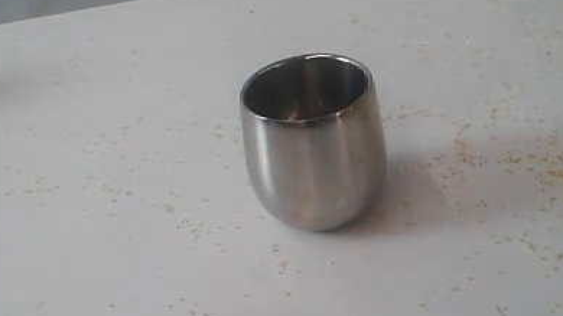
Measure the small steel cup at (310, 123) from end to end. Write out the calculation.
Real span ≈ 9.4 cm
Edge pixels: (301, 55), (326, 229)
Span in the image = √((326 − 301)² + (229 − 55)²) = 176 px
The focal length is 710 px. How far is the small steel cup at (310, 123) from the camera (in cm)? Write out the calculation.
Depth = focal length × real span ÷ span in the image = 710 × 9.4 ÷ 176 = 37.9 cm
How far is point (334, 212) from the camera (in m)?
0.35
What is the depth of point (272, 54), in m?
0.55
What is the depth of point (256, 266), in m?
0.36
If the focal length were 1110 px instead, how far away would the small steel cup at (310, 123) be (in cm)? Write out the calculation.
Depth = focal length × real span ÷ span in the image = 1110 × 9.4 ÷ 176 = 59.3 cm
